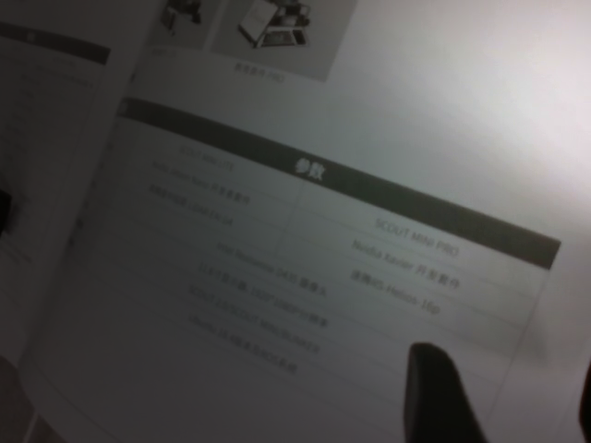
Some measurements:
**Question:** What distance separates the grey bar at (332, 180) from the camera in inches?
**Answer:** 6.4

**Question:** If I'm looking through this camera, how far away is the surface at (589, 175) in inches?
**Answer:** 5.5

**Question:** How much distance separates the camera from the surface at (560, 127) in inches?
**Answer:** 5.7

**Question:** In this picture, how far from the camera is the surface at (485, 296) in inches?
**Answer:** 5.7

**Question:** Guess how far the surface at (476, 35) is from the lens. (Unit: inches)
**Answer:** 6.1

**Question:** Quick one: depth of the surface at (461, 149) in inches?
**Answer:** 6.0

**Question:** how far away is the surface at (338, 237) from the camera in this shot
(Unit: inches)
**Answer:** 6.3

